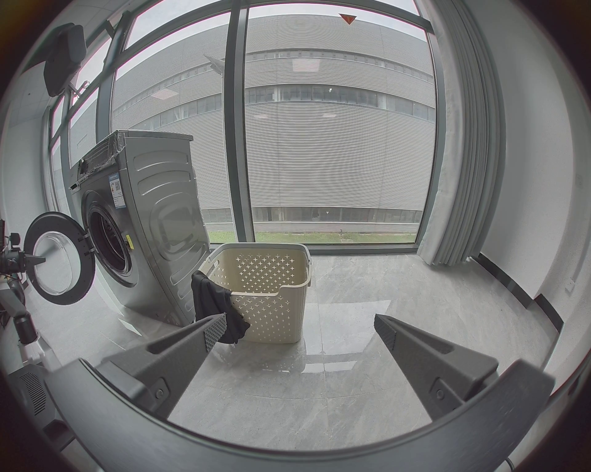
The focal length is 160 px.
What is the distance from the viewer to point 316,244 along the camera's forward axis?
1270 mm

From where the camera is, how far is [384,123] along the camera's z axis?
0.861m

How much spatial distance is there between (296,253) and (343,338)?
16.79 inches

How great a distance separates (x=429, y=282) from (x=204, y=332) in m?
1.260

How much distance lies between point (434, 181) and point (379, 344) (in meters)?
1.227

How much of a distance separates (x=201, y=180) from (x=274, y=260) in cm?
85.3

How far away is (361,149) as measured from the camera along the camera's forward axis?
956mm

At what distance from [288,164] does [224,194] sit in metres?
0.499

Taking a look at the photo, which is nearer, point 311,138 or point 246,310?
point 246,310

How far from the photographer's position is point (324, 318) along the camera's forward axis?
0.700 metres

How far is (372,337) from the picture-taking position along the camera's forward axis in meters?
0.586

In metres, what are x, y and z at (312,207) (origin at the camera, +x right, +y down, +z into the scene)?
(0.119, -0.207, 1.150)

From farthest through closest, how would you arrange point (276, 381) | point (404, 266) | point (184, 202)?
point (404, 266)
point (184, 202)
point (276, 381)

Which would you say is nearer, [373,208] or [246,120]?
[246,120]

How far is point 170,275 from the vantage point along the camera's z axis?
1.721 ft

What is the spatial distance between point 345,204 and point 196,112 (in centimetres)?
125.9

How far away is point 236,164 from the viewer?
87.8 cm

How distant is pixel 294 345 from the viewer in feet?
1.902

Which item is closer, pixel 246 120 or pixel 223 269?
pixel 223 269

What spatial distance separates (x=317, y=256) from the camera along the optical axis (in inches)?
47.71

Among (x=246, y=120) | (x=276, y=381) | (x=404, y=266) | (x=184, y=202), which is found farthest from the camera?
(x=404, y=266)

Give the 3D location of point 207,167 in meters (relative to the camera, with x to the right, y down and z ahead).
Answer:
(-0.616, -0.479, 0.979)

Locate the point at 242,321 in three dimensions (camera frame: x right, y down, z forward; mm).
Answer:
(-183, 297, 491)
